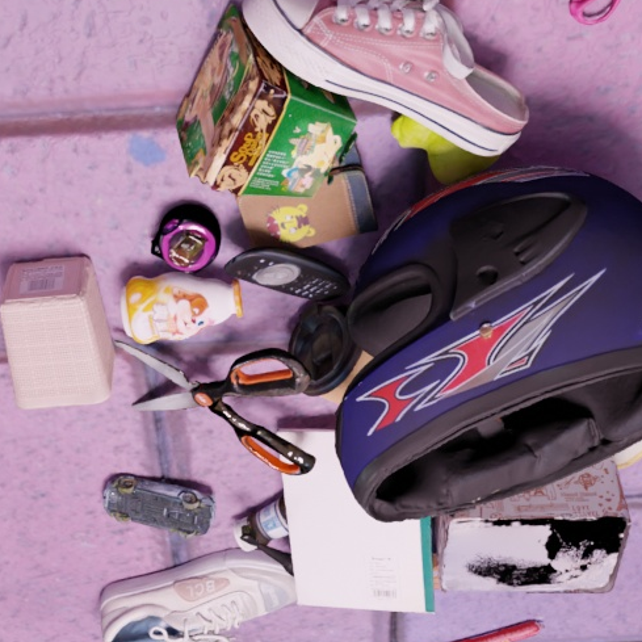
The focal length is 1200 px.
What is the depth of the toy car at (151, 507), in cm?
128.0
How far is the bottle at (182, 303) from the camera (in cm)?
109.7
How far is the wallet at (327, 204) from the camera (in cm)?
104.9
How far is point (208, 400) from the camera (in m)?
1.13
